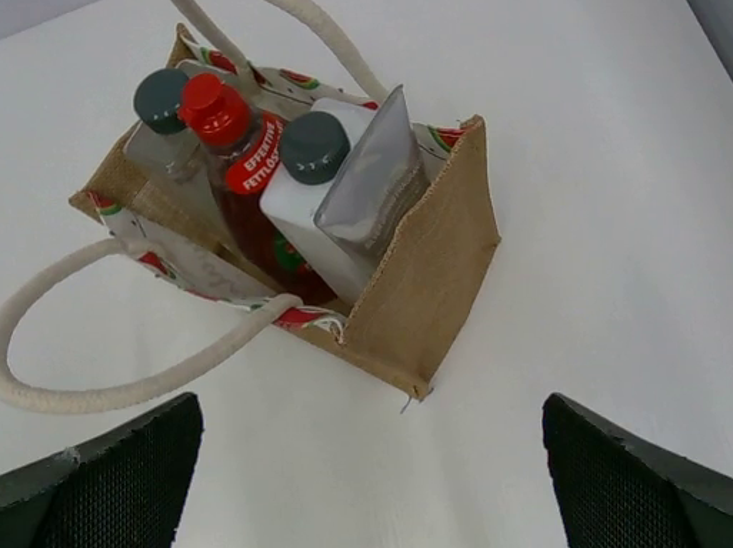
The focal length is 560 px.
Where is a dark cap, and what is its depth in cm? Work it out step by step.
Location: (313, 149)
Edge pixels: (284, 163), (345, 133)
Span in pixels = sqrt((345 - 284)^2 + (163 - 133)^2) = 68 px
True span ≈ 3.3 cm
Distance from the camera = focal length * true span / span in pixels = 560 * 3.3 / 68 = 27.2 cm
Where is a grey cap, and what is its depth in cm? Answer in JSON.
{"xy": [157, 102], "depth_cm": 30.3}
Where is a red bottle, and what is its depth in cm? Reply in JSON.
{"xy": [215, 109], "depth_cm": 26.5}
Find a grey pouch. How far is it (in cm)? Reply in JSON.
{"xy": [372, 170], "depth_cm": 25.8}
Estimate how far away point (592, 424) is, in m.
0.12
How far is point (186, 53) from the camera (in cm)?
35.2
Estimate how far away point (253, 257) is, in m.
0.36
